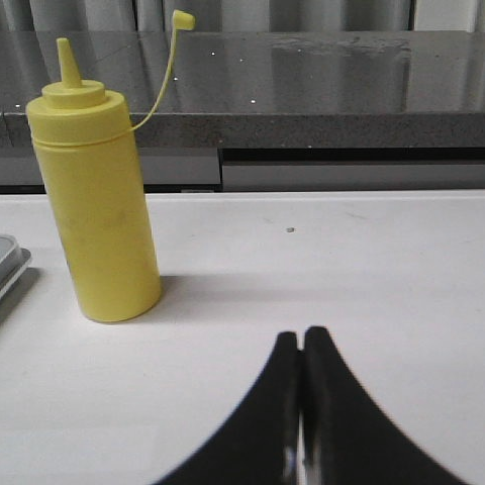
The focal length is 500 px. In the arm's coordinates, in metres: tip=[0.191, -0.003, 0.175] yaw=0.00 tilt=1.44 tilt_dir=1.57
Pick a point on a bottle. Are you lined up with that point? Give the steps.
Bottle: at (97, 192)
Where the gripper would land, going straight down: below the image
Gap right in the image ≈ -0.140 m
Gap up in the image ≈ 0.213 m
Image right, in the arm's axes = (cos(yaw), sin(yaw)) = (cos(0.00), sin(0.00)) = (1.000, 0.000)
Image up, in the arm's axes = (-sin(yaw), cos(yaw)) = (0.000, 1.000)
Move = gap right * image right + gap up * image up = -0.140 * (1.000, 0.000) + 0.213 * (0.000, 1.000) = (-0.140, 0.213) m
Target = tip + move = (0.191, -0.003) + (-0.140, 0.213) = (0.051, 0.210) m
Length of the move = sqrt((-0.140)^2 + 0.213^2) = 0.255 m
Lined up (within 0.02 m)? 0.255 >= 0.02, so no
